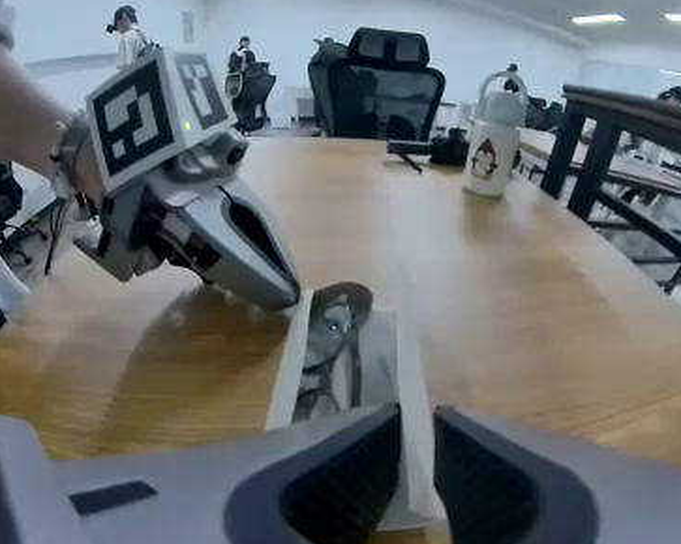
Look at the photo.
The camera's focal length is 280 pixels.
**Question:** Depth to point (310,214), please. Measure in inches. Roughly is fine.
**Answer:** 15 in

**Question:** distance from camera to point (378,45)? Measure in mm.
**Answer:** 1029 mm

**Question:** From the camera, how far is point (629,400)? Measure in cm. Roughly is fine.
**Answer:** 13 cm

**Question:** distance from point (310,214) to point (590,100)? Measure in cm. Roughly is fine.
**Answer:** 70 cm

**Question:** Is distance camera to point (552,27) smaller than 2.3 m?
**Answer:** No

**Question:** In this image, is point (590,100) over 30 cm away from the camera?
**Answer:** Yes

